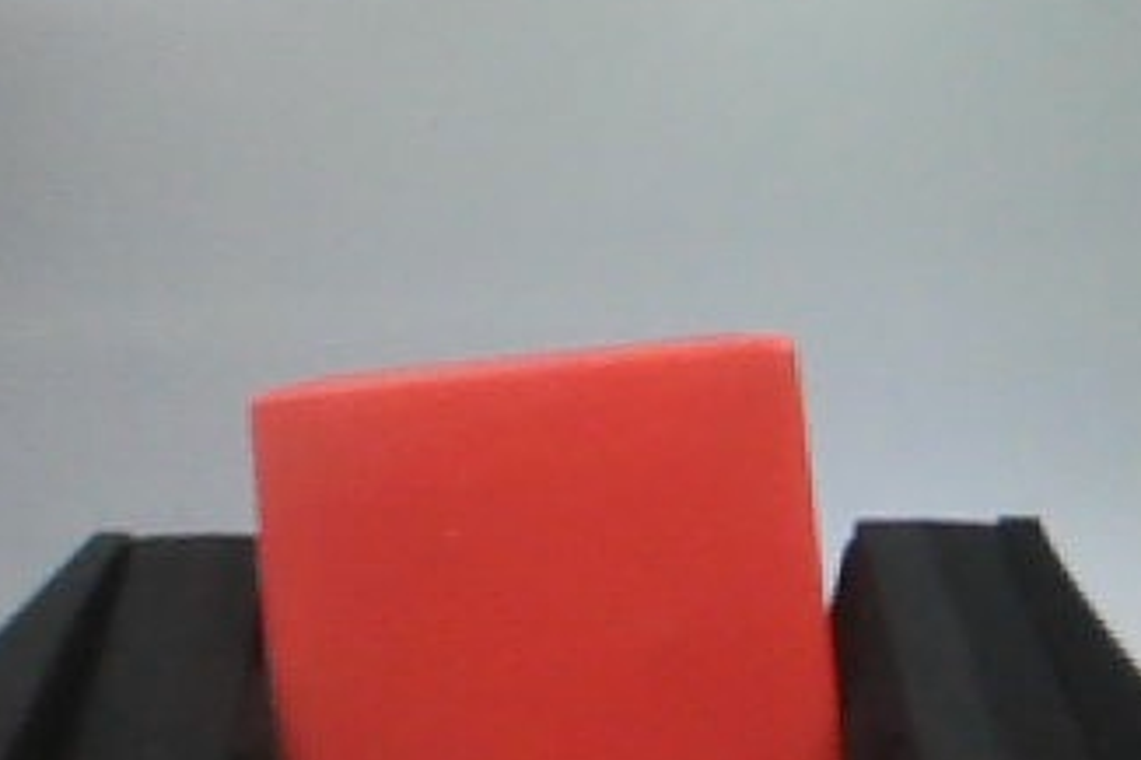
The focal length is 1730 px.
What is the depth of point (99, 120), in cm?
131.0
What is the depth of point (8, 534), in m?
1.143
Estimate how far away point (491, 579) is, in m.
0.109
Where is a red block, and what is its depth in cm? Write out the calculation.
Position in the image: (547, 632)
Opposite edges: (273, 670), (823, 611)
Span in the image = √((823 - 273)² + (670 - 611)²) = 553 px
Actual span ≈ 3.5 cm
Depth = focal length · actual span / span in the image = 1730 · 3.5 / 553 = 10.9 cm
